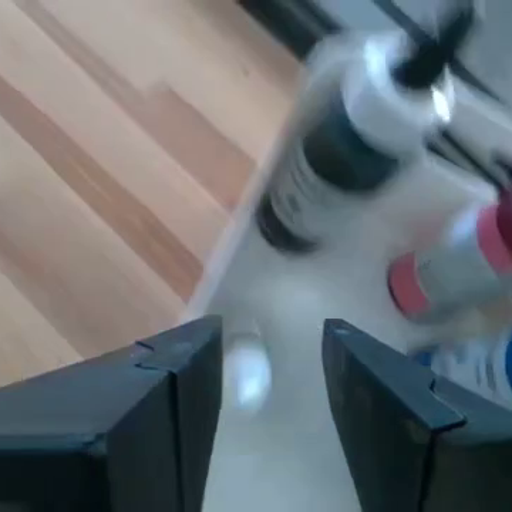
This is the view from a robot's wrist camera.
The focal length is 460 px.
Pushing it away from the image centre, which direction does the small bottle at pixel (388,107) go: left or right?
Answer: right
Which way should the camera pan to bring the small bottle at pixel (388,107) to the centre of the view, right or left?
Answer: right
